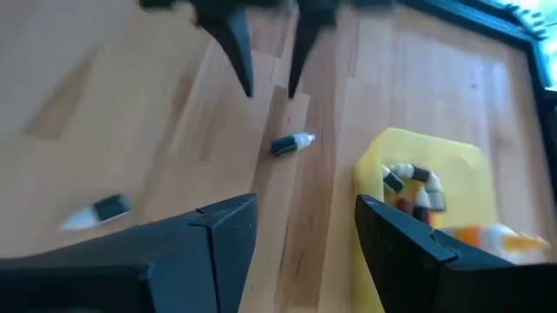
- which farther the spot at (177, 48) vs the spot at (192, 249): spot at (177, 48)
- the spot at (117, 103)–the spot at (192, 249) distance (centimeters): 28
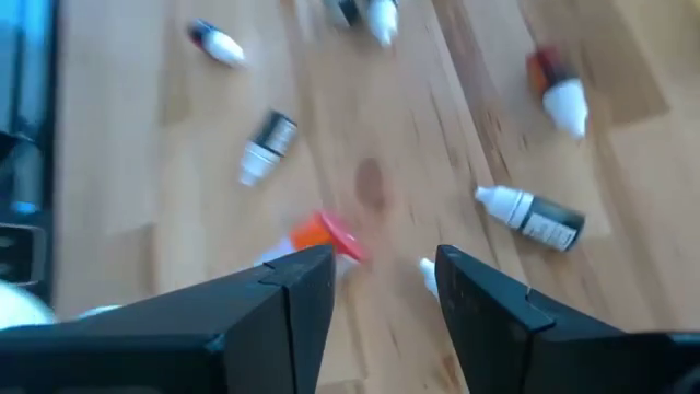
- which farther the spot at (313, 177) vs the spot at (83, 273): spot at (83, 273)
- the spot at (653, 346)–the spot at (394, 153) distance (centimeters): 17
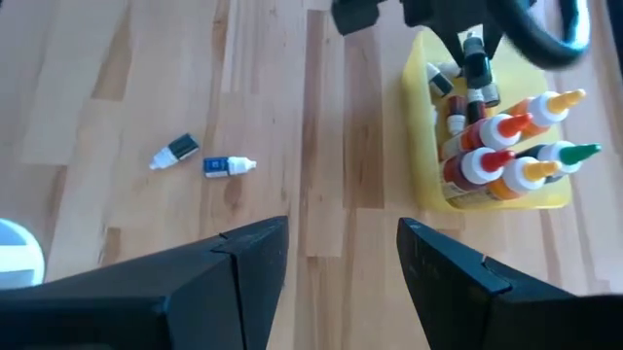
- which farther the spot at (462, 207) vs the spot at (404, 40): spot at (404, 40)
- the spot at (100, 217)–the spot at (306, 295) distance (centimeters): 20
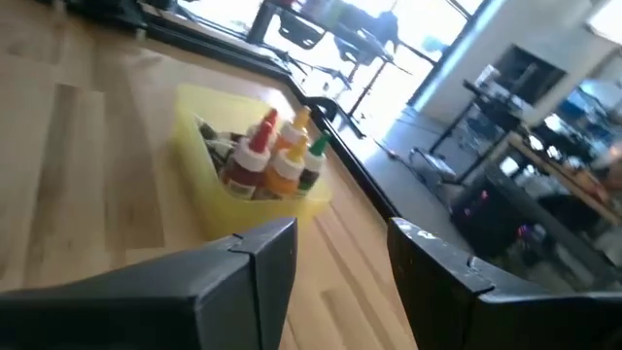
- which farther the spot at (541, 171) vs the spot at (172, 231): spot at (541, 171)
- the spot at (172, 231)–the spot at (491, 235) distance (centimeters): 285
